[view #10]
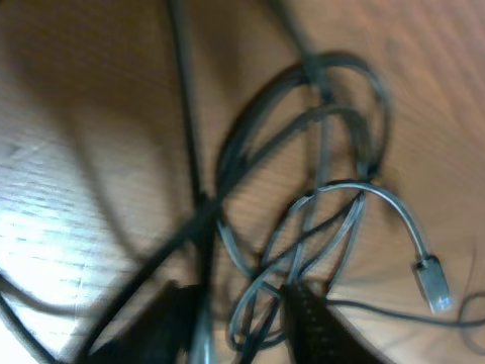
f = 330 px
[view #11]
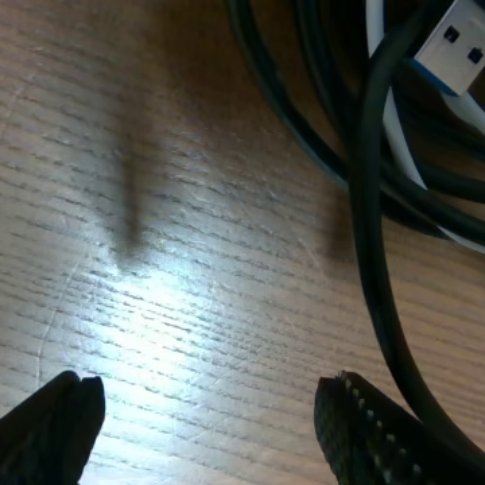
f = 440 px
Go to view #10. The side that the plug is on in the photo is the right.
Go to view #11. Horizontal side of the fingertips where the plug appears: right
